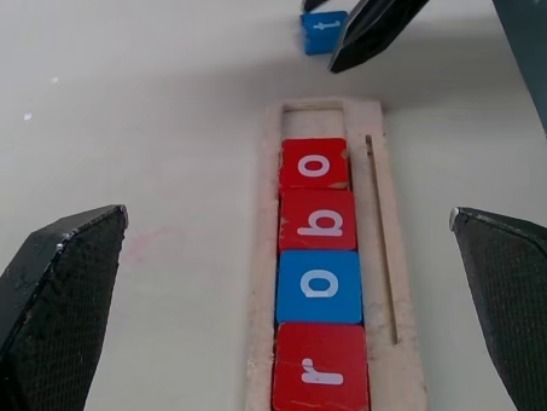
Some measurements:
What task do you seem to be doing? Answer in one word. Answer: Spelling
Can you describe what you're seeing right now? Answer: Red and blue letter blocks sit in a row in a pale, narrow tray on a white surface, with another blue block near a black object at the top and dark gripper parts at the sides.
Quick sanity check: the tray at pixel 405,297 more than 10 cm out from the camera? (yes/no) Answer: yes
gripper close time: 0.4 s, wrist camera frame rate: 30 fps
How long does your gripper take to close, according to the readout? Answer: My gripper takes 0.4 s to close.
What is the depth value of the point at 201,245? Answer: 19.4 cm
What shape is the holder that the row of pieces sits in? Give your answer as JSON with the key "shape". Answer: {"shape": "rectangular"}
